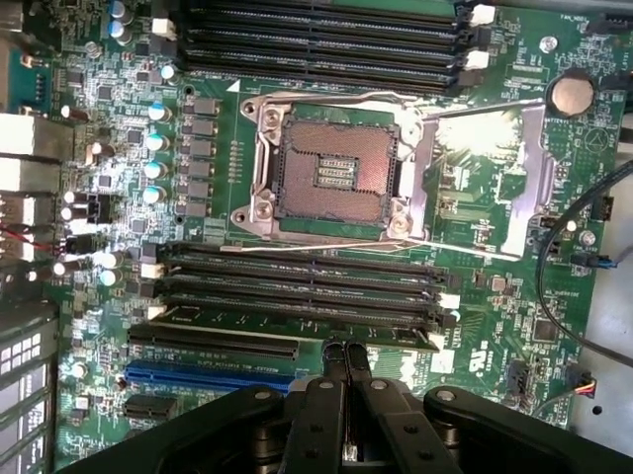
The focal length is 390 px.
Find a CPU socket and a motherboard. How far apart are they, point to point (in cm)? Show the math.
CPU socket: at (332, 169), depth ≈ 19.9 cm
Motherboard: at (495, 326), depth ≈ 20.7 cm
Difference in the image plane ≈ 12.0 cm
Depth difference = 20.7 − 19.9 = 0.8 cm
Total distance = √(difference in the image plane² + depth difference²) = √(12.0² + 0.8²) = 12.0 cm
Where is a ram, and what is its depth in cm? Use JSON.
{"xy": [296, 318], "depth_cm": 20.3}
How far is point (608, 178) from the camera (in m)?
0.185
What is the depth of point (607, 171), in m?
0.197
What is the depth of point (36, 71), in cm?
19.3
